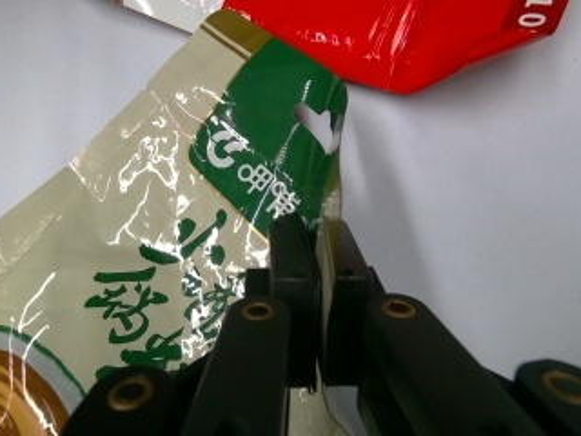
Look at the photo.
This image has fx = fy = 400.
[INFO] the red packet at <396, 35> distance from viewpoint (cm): 12
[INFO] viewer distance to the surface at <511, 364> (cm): 10
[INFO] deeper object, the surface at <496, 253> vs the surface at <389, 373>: surface at <496, 253>
